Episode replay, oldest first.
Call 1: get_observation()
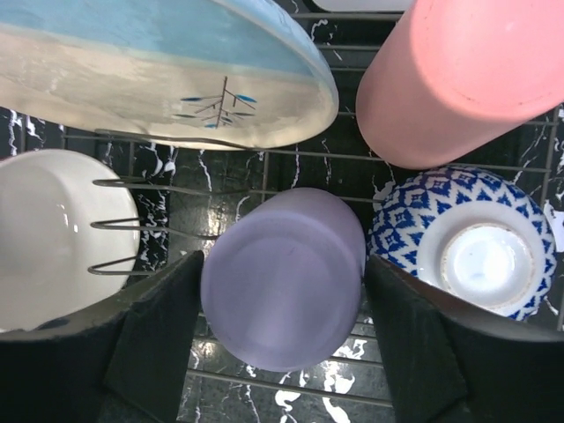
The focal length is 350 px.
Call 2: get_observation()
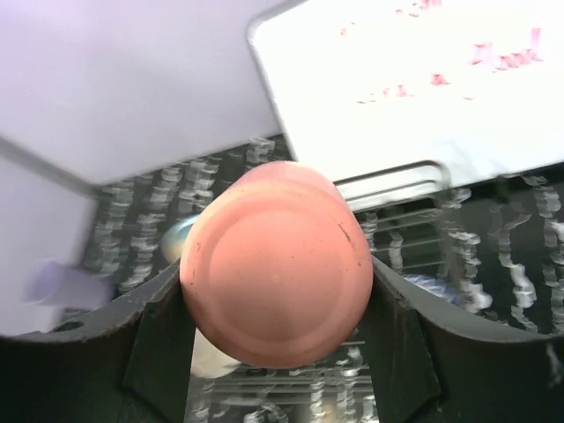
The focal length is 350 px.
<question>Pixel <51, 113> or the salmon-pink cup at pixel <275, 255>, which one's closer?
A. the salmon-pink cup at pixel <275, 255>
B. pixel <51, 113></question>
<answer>A. the salmon-pink cup at pixel <275, 255></answer>
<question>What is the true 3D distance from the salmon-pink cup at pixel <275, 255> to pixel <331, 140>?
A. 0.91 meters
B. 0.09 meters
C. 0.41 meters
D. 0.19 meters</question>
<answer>C. 0.41 meters</answer>
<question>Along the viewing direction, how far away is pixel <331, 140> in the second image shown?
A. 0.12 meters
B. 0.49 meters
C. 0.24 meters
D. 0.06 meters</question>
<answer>B. 0.49 meters</answer>
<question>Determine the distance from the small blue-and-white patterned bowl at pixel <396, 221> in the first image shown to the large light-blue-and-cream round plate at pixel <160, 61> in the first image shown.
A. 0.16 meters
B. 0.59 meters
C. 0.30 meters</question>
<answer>A. 0.16 meters</answer>
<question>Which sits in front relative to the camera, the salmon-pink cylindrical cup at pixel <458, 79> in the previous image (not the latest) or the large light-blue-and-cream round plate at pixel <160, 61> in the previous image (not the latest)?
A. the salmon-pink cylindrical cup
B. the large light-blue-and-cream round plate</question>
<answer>A. the salmon-pink cylindrical cup</answer>
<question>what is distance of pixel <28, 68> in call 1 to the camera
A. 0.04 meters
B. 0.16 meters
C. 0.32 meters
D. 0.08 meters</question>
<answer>B. 0.16 meters</answer>
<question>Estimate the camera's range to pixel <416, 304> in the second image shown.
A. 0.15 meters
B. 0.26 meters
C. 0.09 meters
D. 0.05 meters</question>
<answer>C. 0.09 meters</answer>
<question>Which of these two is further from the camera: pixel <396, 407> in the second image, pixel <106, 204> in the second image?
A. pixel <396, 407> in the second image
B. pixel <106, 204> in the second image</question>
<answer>B. pixel <106, 204> in the second image</answer>
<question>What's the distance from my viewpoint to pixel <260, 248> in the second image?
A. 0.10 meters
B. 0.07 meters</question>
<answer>A. 0.10 meters</answer>
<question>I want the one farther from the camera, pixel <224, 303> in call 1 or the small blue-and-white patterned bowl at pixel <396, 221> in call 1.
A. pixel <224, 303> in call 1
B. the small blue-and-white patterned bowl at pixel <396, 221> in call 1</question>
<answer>B. the small blue-and-white patterned bowl at pixel <396, 221> in call 1</answer>
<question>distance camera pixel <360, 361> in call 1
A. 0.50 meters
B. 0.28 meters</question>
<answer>B. 0.28 meters</answer>
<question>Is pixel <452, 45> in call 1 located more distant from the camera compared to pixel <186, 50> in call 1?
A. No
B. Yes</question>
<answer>A. No</answer>
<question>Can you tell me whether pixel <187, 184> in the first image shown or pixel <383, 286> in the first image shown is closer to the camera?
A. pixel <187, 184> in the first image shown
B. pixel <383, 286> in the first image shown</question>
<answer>B. pixel <383, 286> in the first image shown</answer>
